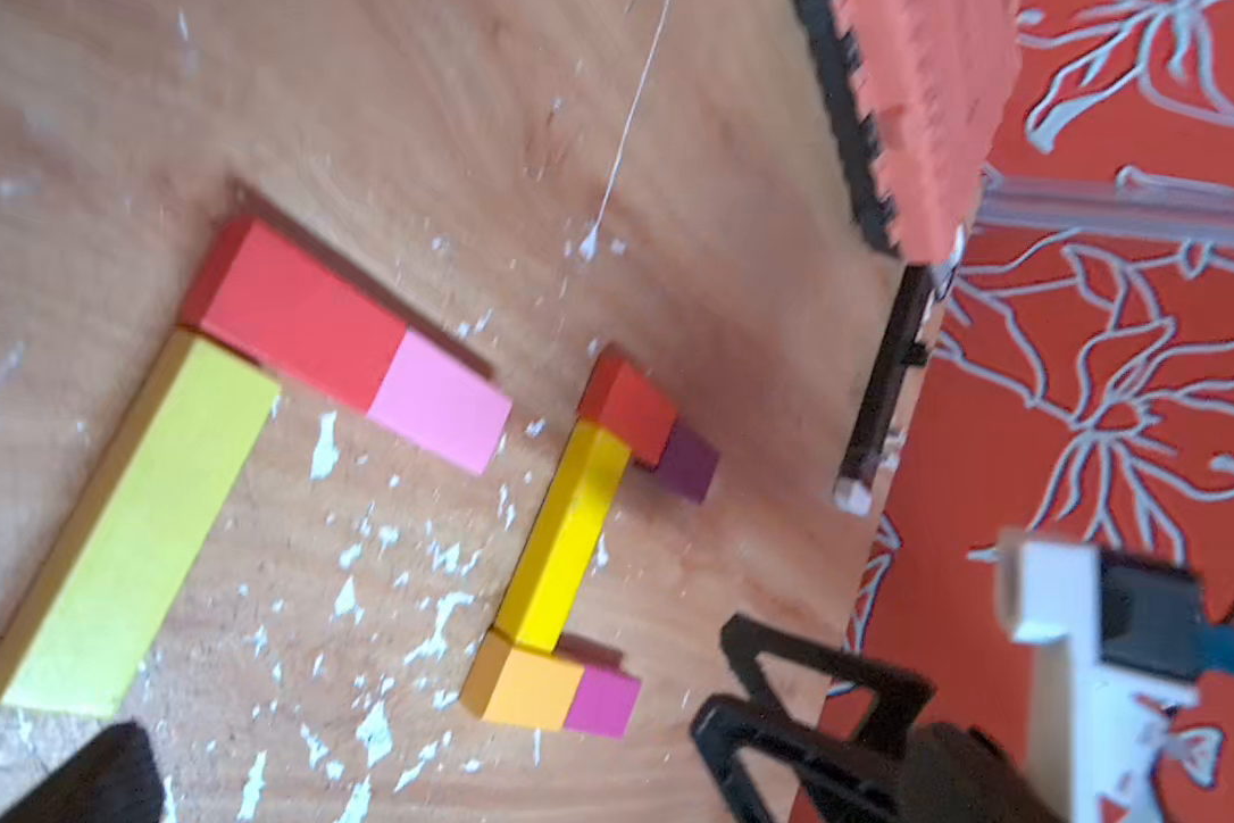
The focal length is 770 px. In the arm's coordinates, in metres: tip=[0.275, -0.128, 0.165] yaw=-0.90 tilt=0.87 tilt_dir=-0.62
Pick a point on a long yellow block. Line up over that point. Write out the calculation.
Long yellow block: pixel (139, 528)
Spot straight below the gripper: (82, 445)
Error right in the picture ≈ 0.006 m
Error up in the picture ≈ -0.019 m
Picture right, in the arm's axes = (cos(yaw), sin(yaw)) = (cos(-0.90), sin(-0.90)) = (0.622, -0.783)
Picture up, in the arm's axes = (-sin(yaw), cos(yaw)) = (0.783, 0.622)
Move = error right * picture right + error up * picture up = 0.006 * (0.622, -0.783) + (-0.019) * (0.783, 0.622) = (-0.011, -0.017) m
New position = tip + move = (0.275, -0.128) + (-0.011, -0.017) = (0.264, -0.145) m
Distance to move = sqrt((-0.011)^2 + (-0.017)^2) = 0.02025 m
Already lined up (within 0.02 m)? 0.02025 >= 0.02, so no
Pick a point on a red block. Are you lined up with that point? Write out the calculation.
Red block: pixel (267, 300)
Spot straight below the gripper: (82, 445)
Error right in the picture ≈ 0.044 m
Error up in the picture ≈ 0.029 m
Picture right, in the arm's axes = (cos(yaw), sin(yaw)) = (cos(-0.90), sin(-0.90)) = (0.622, -0.783)
Picture up, in the arm's axes = (-sin(yaw), cos(yaw)) = (0.783, 0.622)
Move = error right * picture right + error up * picture up = 0.044 * (0.622, -0.783) + 0.029 * (0.783, 0.622) = (0.050, -0.016) m
New position = tip + move = (0.275, -0.128) + (0.050, -0.016) = (0.325, -0.144) m
Distance to move = sqrt(0.050^2 + (-0.016)^2) = 0.052 m
Lined up (within 0.02 m)? 0.052 >= 0.02, so no
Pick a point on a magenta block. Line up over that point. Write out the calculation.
Magenta block: pixel (441, 404)
Spot straight below the gripper: (82, 445)
Error right in the picture ≈ 0.104 m
Error up in the picture ≈ -0.014 m (as if seen from straight overhead; perspective puts the point's pixel above the landing spot)
Picture right, in the arm's axes = (cos(yaw), sin(yaw)) = (cos(-0.90), sin(-0.90)) = (0.622, -0.783)
Picture up, in the arm's axes = (-sin(yaw), cos(yaw)) = (0.783, 0.622)
Move = error right * picture right + error up * picture up = 0.104 * (0.622, -0.783) + (-0.014) * (0.783, 0.622) = (0.054, -0.090) m
New position = tip + move = (0.275, -0.128) + (0.054, -0.090) = (0.329, -0.218) m
Distance to move = sqrt(0.054^2 + (-0.090)^2) = 0.105 m
Already lined up (within 0.02 m)? 0.105 >= 0.02, so no
